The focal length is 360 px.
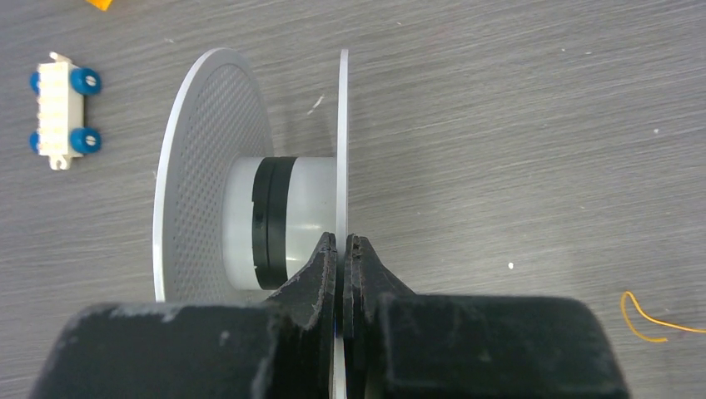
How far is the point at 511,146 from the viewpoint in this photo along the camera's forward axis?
1.085ft

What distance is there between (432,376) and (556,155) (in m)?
0.35

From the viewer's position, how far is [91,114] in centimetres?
39.1

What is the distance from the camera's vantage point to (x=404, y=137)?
344 millimetres

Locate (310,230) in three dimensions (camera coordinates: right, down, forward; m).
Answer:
(-0.021, 0.015, 0.177)

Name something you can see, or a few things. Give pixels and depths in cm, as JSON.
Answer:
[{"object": "white spool", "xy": [291, 220], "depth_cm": 17.8}]

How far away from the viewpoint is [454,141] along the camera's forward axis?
0.34 m

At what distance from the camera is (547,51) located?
0.33 metres

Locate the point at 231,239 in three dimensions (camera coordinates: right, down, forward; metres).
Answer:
(-0.062, 0.020, 0.182)

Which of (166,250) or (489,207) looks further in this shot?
(489,207)

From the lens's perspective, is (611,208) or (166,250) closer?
(166,250)

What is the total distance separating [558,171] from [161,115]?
1.307 ft

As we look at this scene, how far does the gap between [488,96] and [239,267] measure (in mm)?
272

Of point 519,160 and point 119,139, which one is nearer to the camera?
point 519,160

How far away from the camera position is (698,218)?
308 mm

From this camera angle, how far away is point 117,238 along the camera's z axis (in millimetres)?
382

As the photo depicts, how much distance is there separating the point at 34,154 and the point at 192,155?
376 mm

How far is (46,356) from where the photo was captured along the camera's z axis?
39.1cm
